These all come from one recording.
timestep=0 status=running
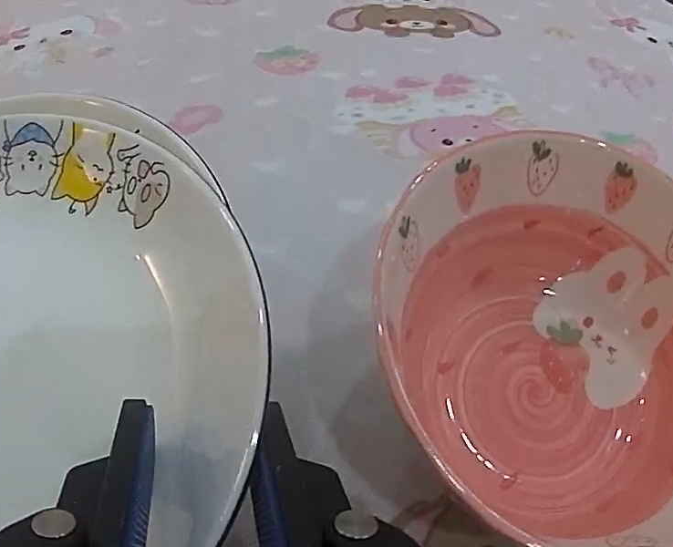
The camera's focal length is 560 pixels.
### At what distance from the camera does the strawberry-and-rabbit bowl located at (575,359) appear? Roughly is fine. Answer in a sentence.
Along the camera's viewing axis, the strawberry-and-rabbit bowl located at (575,359) is 18 cm out.

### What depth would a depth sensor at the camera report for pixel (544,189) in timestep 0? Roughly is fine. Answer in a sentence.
Pixel (544,189) in timestep 0 appears at a camera distance of 17 cm.

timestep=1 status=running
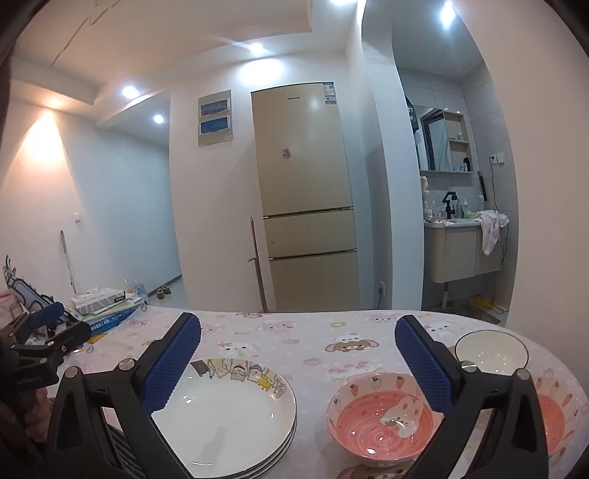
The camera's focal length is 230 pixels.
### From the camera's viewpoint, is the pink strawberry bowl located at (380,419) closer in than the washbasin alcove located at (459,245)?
Yes

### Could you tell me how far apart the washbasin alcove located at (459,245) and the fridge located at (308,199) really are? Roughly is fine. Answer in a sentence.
A string stretched from the washbasin alcove located at (459,245) to the fridge located at (308,199) would measure 110 cm.

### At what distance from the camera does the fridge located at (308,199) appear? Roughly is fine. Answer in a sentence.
From the viewpoint of this photo, the fridge located at (308,199) is 130 cm away.

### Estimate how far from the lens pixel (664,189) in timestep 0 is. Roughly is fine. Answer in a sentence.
The camera is separated from pixel (664,189) in timestep 0 by 15 cm.

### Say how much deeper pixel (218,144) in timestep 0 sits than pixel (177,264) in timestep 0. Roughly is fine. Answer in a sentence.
From the camera, pixel (218,144) in timestep 0 is more distant than pixel (177,264) in timestep 0 by 8 cm.

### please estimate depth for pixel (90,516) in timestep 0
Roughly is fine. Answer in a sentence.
Pixel (90,516) in timestep 0 has a depth from the camera of 8 cm.

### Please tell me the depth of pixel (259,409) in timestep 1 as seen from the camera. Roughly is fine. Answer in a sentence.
The range from the camera to pixel (259,409) in timestep 1 is 23 cm.

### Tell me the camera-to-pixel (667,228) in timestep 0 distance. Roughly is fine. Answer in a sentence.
Looking through the camera, pixel (667,228) in timestep 0 is about 16 cm away.

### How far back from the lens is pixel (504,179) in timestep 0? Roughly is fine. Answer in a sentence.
Pixel (504,179) in timestep 0 appears at a camera distance of 17 cm.

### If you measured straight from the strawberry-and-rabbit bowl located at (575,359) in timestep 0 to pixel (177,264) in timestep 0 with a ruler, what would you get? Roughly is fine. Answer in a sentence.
The Euclidean distance from the strawberry-and-rabbit bowl located at (575,359) in timestep 0 to pixel (177,264) in timestep 0 measures 13 cm.

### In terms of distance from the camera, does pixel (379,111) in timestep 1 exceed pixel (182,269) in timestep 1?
No

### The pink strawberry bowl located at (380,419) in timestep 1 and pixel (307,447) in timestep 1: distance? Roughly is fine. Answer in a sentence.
A straight line from the pink strawberry bowl located at (380,419) in timestep 1 to pixel (307,447) in timestep 1 would be 9 cm long.

